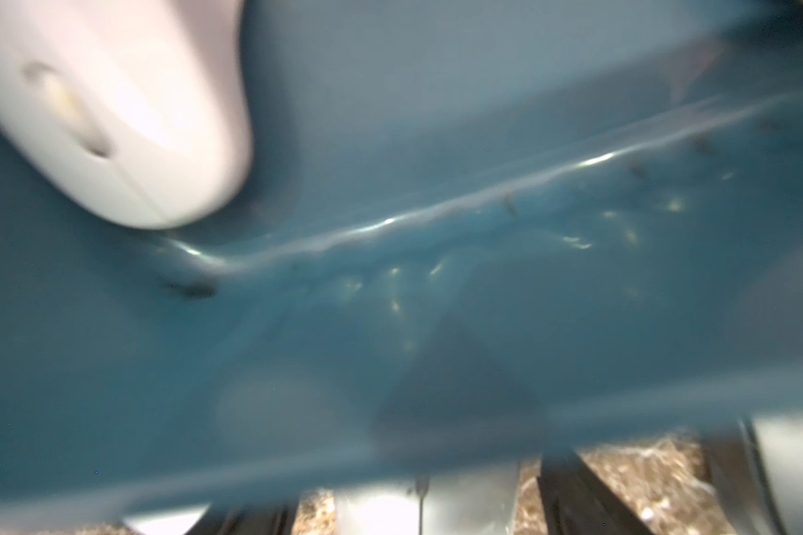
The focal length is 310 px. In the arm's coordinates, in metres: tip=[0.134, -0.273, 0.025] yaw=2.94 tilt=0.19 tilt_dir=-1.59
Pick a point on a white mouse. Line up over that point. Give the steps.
White mouse: pixel (115, 89)
Spot straight below the gripper: (421, 420)
Gap right in the picture ≈ -0.057 m
Gap up in the picture ≈ 0.090 m
Picture right, in the arm's axes = (cos(yaw), sin(yaw)) = (cos(2.94), sin(2.94)) = (-0.980, 0.200)
Picture up, in the arm's axes = (-sin(yaw), cos(yaw)) = (-0.200, -0.980)
Move = gap right × picture right + gap up × picture up = -0.057 × (-0.980, 0.200) + 0.090 × (-0.200, -0.980) = (0.038, -0.100) m
Goal = tip + move = (0.134, -0.273) + (0.038, -0.100) = (0.172, -0.373) m
Length of the move = √(0.038² + (-0.100)²) = 0.107 m
Lined up to begin with (within 0.02 m)? 0.107 ≥ 0.02, so no
